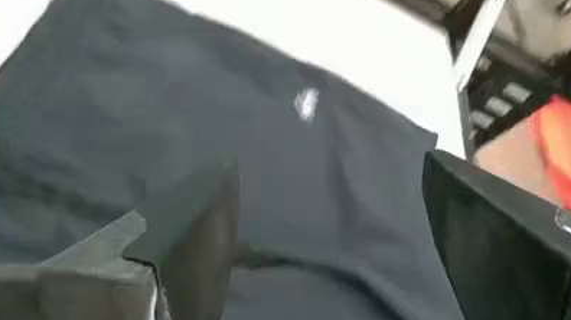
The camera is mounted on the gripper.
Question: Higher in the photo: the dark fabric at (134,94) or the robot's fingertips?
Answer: The dark fabric at (134,94) is higher in the photo.

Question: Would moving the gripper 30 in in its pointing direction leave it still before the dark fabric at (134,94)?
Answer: nope

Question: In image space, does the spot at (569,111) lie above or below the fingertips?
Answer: In the picture, the spot at (569,111) is above the fingertips.

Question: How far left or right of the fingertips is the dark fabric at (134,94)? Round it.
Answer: The TCP must translate sideways to align with the dark fabric at (134,94), by 6 in left.

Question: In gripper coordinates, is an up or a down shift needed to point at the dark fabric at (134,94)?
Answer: For pointing at the dark fabric at (134,94), the required vertical shift in the tool frame is down.

